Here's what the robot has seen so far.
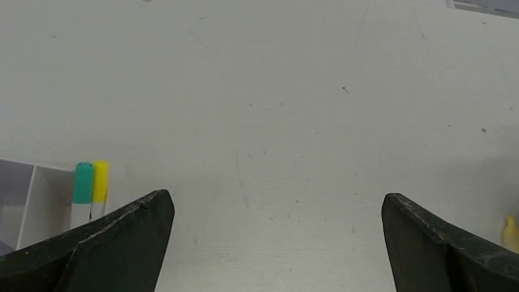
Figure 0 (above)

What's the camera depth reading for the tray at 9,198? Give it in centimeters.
32.2
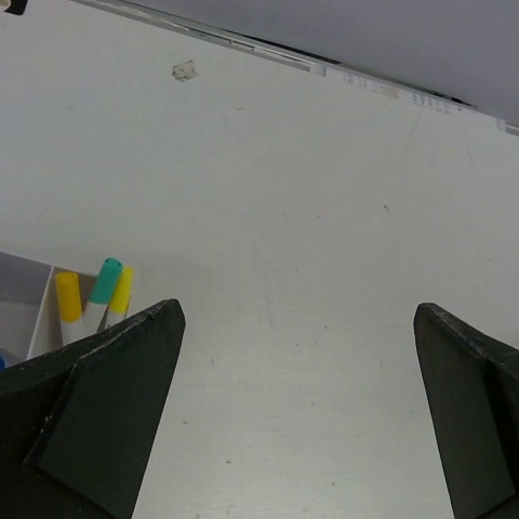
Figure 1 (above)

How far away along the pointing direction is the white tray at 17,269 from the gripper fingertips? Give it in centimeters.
8.1
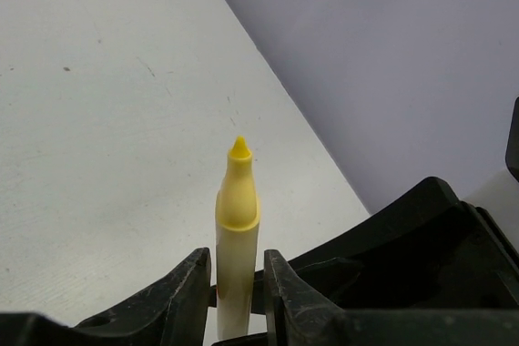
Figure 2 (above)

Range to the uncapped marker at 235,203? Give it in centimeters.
10.7
